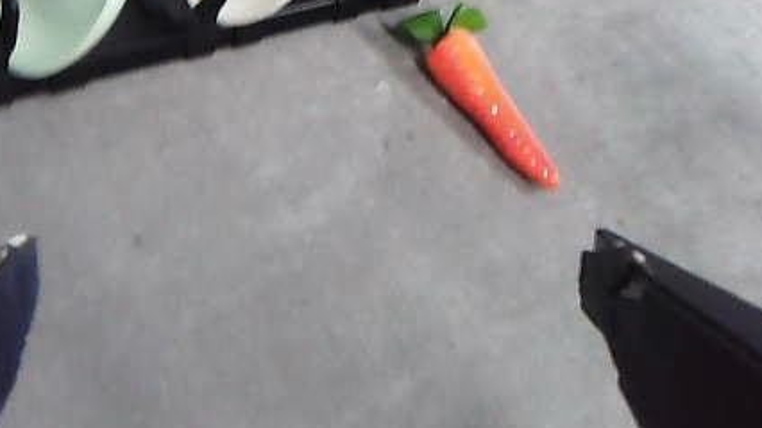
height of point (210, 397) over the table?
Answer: It's 0.0 cm up.
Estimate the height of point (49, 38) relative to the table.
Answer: It's 4.8 cm up.
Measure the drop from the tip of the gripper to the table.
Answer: The drop is 30.5 cm.
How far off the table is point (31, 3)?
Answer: Its height is 4.0 cm.
